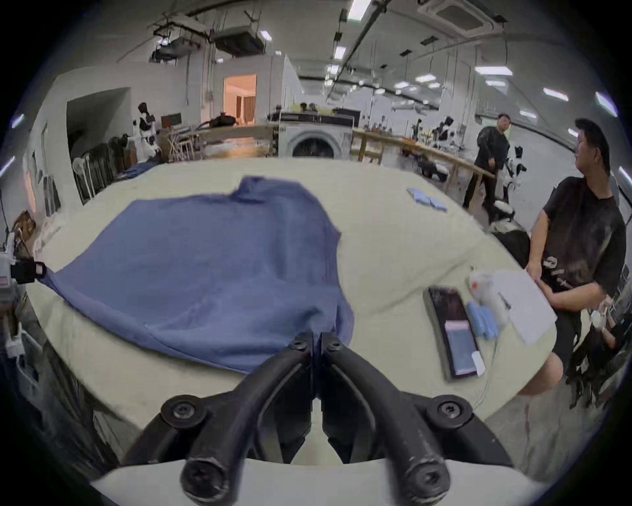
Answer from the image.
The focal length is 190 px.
distance camera pixel <216, 125>
Give it in metres. Return JSON. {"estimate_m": 1.296}
Which object lies further away from the lens, pixel <160, 279> or pixel <389, 137>? Return JSON. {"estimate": "pixel <389, 137>"}
If I'm looking through this camera, how far away is pixel <251, 209>? Give it in metres. Return JSON. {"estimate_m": 0.413}
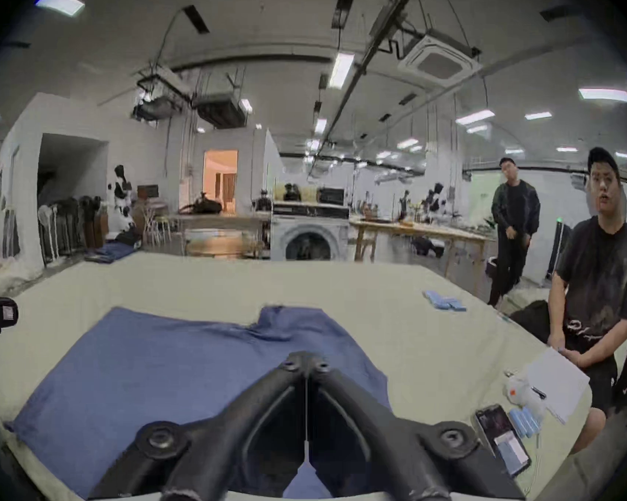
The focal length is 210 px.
distance camera pixel <462, 269>
Give it in metres. Return JSON. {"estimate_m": 3.254}
Which object lies further away from the lens, pixel <171, 196> or pixel <485, 299>? Return JSON. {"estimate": "pixel <171, 196>"}
If I'm looking through this camera, how far away is pixel <305, 297>? Give it in metres. Return JSON. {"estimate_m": 0.662}
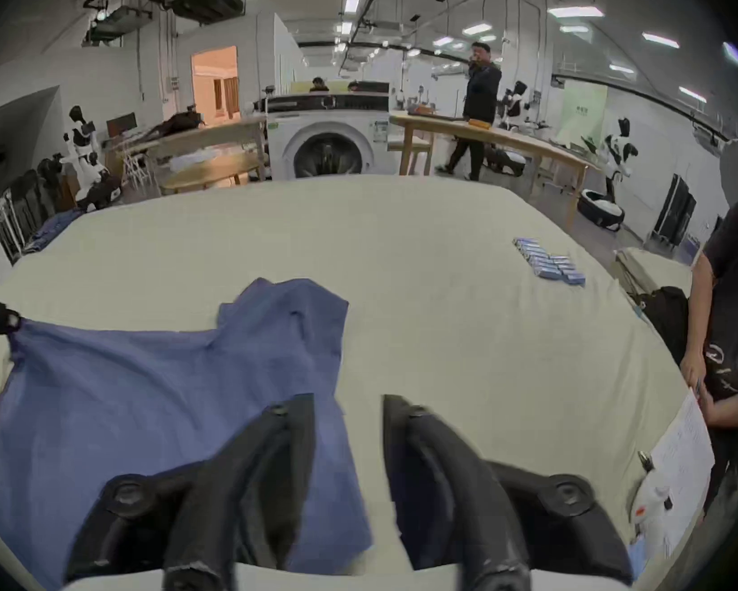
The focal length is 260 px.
distance camera pixel <286, 304>
Give it in metres. Return JSON. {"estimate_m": 0.259}
Which object lies further away from the lens, pixel <152, 386> or pixel <135, 182>? Return JSON. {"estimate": "pixel <135, 182>"}
If I'm looking through this camera, how far away is pixel <344, 435>? Give it in metres. Return JSON. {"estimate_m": 0.194}
